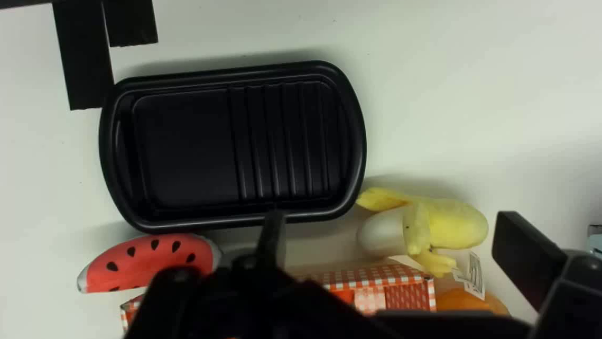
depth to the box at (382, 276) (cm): 33.4
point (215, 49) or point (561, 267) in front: point (561, 267)
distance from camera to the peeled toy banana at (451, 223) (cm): 35.3
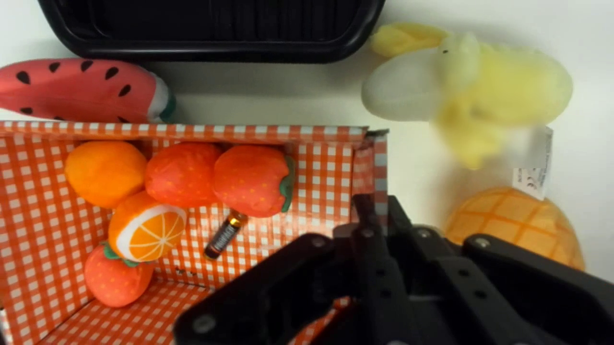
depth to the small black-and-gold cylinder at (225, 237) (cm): 25.7
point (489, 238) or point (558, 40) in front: point (489, 238)
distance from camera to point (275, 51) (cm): 24.4
